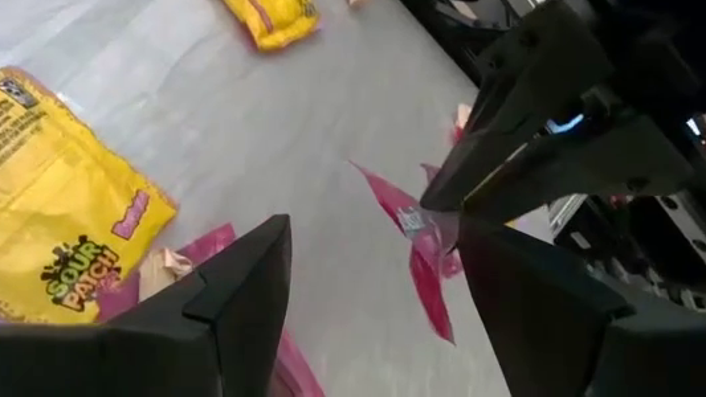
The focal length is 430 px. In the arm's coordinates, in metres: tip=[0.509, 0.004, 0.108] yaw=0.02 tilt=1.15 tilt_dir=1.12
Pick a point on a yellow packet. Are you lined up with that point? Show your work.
Yellow packet: pixel (20, 191)
Spot straight below the gripper: (176, 316)
Error right in the picture ≈ -0.067 m
Error up in the picture ≈ 0.027 m
Picture right, in the arm's axes = (cos(yaw), sin(yaw)) = (cos(0.02), sin(0.02)) = (1.000, 0.020)
Picture up, in the arm's axes = (-sin(yaw), cos(yaw)) = (-0.020, 1.000)
Move = error right × picture right + error up × picture up = -0.067 × (1.000, 0.020) + 0.027 × (-0.020, 1.000) = (-0.068, 0.026) m
Target = tip + move = (0.509, 0.004) + (-0.068, 0.026) = (0.441, 0.030) m
Distance to move = √((-0.068)² + 0.026²) = 0.073 m
Lined up (within 0.02 m)? 0.073 ≥ 0.02, so no
